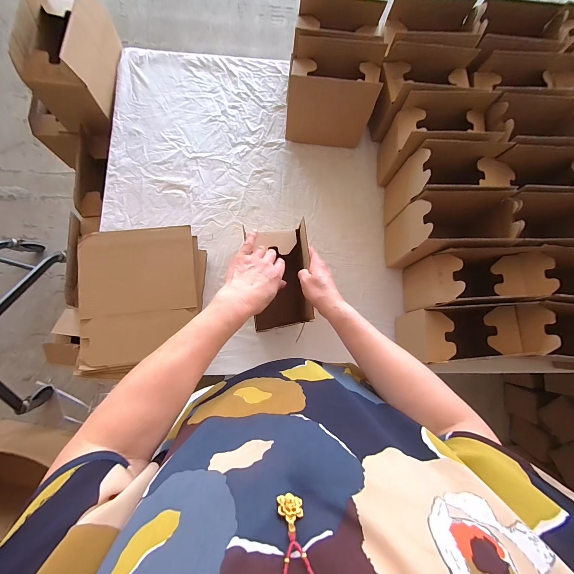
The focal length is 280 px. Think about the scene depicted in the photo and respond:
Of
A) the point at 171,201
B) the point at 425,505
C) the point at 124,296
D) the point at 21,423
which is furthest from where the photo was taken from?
the point at 21,423

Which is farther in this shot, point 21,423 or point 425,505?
point 21,423

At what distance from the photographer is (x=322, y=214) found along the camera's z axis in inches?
27.93

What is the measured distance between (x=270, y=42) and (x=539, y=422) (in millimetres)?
2307

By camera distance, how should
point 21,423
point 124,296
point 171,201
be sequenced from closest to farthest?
point 124,296
point 171,201
point 21,423

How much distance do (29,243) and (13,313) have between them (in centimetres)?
33.0

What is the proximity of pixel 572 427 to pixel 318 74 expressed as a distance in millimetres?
1505

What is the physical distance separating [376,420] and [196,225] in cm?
57.1

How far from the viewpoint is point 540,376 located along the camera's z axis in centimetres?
119.8

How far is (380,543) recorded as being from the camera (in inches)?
6.12

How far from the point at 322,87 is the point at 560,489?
0.723m

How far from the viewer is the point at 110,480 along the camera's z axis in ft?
0.785

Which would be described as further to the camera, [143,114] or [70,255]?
[143,114]

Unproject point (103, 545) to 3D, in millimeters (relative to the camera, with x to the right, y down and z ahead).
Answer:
(-126, 177, 191)

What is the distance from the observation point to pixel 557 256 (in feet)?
2.185

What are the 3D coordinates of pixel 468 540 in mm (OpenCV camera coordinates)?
(107, 150, 165)

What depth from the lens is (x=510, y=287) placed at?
0.581 meters

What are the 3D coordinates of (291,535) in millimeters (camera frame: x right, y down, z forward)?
(3, 149, 167)

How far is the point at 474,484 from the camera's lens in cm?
22.3

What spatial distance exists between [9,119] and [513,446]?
2837 mm

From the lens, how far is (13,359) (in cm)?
128.7

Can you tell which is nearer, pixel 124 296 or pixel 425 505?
pixel 425 505

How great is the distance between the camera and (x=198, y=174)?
2.292 ft
